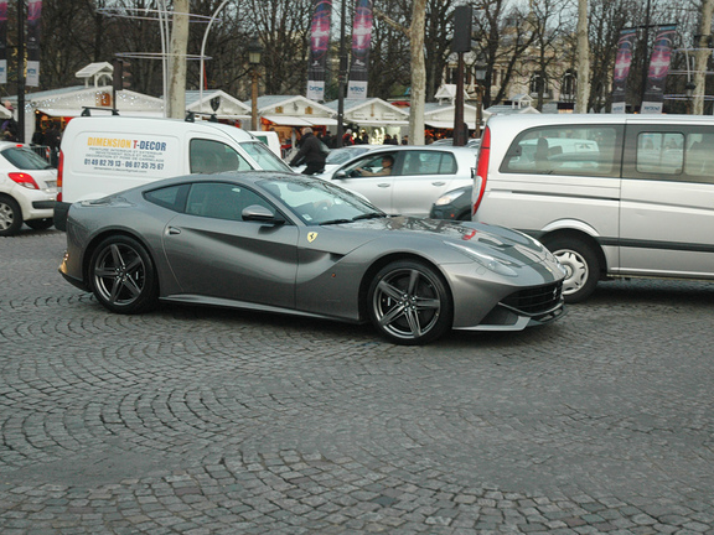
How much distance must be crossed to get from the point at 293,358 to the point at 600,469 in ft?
9.02

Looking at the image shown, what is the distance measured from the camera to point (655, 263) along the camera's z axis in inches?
342

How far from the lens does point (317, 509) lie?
12.4ft

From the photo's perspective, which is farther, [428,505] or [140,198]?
[140,198]

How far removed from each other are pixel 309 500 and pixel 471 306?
10.0ft

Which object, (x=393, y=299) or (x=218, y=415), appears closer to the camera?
(x=218, y=415)

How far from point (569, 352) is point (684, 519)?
315 cm

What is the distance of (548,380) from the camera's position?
593 centimetres

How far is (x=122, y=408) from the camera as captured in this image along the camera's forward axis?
526 centimetres

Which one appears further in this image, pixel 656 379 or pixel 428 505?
pixel 656 379

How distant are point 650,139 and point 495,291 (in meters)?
3.08

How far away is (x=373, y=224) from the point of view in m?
7.49

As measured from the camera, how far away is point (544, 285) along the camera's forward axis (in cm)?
691

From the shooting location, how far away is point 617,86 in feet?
115

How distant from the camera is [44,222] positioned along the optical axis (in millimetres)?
15510

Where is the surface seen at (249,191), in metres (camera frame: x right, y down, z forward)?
(-0.88, -0.63, 7.67)

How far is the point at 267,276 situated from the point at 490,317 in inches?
70.5

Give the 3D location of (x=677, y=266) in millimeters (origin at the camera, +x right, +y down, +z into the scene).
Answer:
(2997, -6, 8648)

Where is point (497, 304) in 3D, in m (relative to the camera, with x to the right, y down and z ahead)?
(1.01, 0.26, 6.68)

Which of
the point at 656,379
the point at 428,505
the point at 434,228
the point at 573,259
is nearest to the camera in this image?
the point at 428,505

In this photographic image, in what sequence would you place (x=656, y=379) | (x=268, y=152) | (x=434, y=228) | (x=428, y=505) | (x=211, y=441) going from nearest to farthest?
1. (x=428, y=505)
2. (x=211, y=441)
3. (x=656, y=379)
4. (x=434, y=228)
5. (x=268, y=152)

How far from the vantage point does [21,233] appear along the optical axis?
599 inches

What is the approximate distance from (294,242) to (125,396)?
218cm
